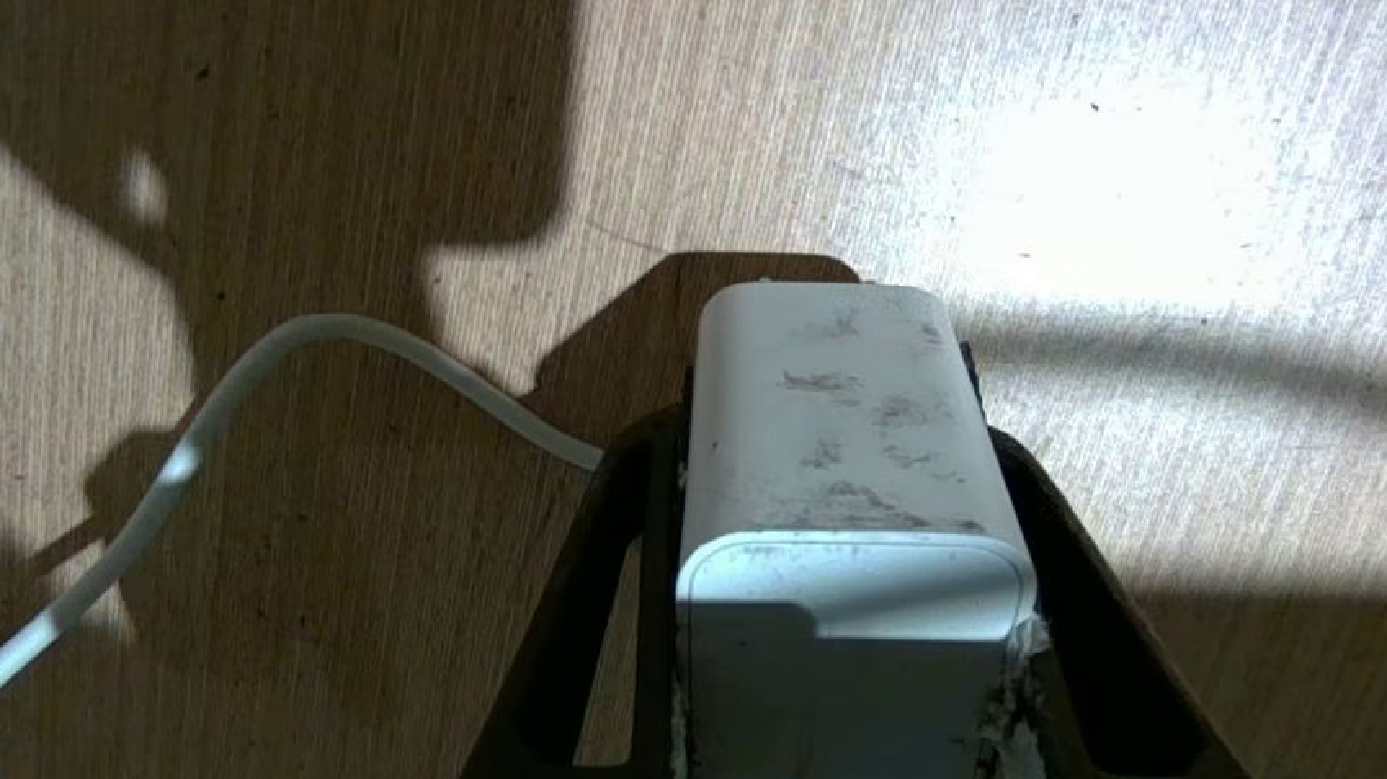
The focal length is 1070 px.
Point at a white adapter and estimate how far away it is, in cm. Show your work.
Position in the image: (847, 547)
Endpoints: (677, 613), (1036, 609)
Apparent size = sqrt((1036 - 677)**2 + (613 - 609)**2) = 359 px
Actual size ~ 3.0 cm
Depth = focal length * actual size / apparent size = 1070 * 3.0 / 359 = 8.9 cm
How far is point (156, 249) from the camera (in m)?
0.14
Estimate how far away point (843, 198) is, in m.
0.13
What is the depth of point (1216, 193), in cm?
13.1
